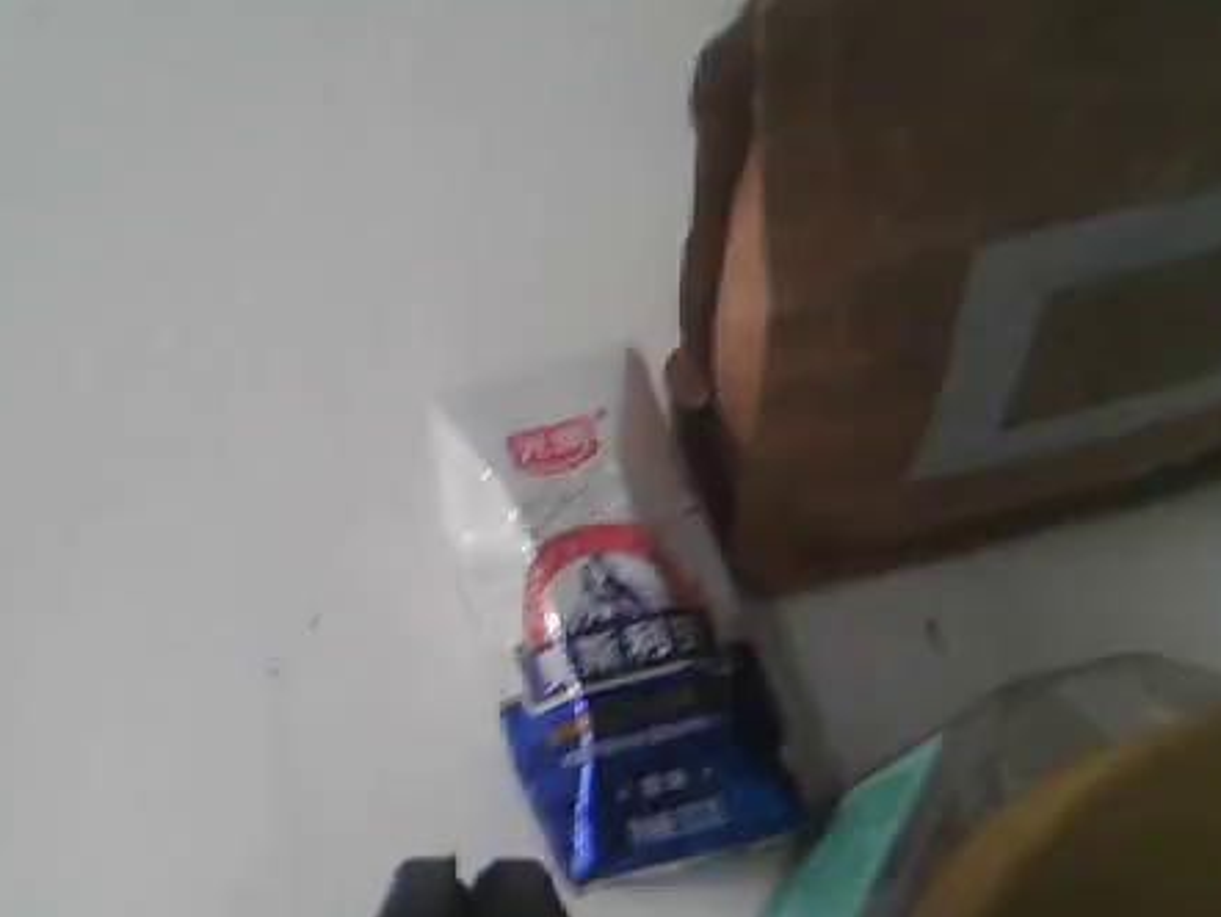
Grasp planning: width of the blue-white carton at (617, 658) in inches? Answer: ~1.9 inches
need distance the pouch at (1009, 269) to the blue-white carton at (617, 658)
[inches] Answer: ~3.6 inches
Which lies at a shorter distance from the camera: the pouch at (1009, 269) or the blue-white carton at (617, 658)? Answer: the pouch
I'd like the real length of the blue-white carton at (617, 658), please. [inches] Answer: ~4.0 inches
